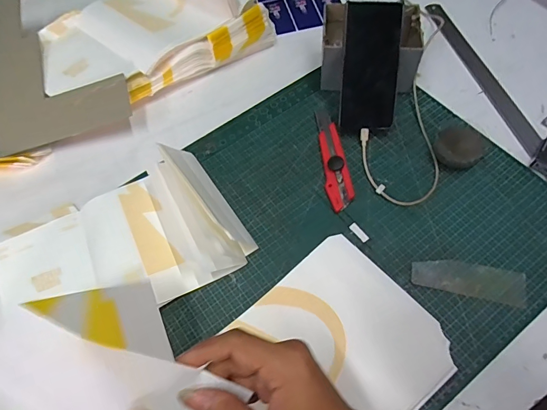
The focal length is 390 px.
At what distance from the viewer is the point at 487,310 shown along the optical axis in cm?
42.9

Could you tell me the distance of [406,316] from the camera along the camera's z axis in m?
0.423

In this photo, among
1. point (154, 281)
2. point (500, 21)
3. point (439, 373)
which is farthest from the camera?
point (500, 21)

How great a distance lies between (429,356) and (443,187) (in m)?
0.219

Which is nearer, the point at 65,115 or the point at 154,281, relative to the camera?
the point at 154,281

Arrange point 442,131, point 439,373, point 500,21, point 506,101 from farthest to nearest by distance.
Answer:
point 500,21 → point 506,101 → point 442,131 → point 439,373

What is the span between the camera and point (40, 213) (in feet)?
1.740

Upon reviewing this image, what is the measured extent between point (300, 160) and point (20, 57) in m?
0.473

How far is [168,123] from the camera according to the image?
1.950ft

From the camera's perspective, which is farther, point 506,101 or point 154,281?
point 506,101

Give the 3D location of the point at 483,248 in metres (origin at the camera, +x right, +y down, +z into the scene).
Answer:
(0.255, 0.053, 0.467)

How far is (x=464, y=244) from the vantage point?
469 mm

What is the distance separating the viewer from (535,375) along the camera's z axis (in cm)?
39.9

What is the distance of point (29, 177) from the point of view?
559 mm

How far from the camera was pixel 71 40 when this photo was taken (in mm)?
611

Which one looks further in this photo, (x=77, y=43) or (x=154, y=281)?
(x=77, y=43)

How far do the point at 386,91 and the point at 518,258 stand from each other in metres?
0.266

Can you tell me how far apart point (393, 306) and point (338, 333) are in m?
0.069

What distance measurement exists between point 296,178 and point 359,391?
271 millimetres

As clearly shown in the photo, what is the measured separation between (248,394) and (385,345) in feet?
0.647

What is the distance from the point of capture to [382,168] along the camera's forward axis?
0.529 m

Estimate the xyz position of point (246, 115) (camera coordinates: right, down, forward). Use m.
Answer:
(-0.041, -0.138, 0.592)

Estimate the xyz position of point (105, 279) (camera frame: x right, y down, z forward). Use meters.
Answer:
(-0.205, 0.091, 0.470)
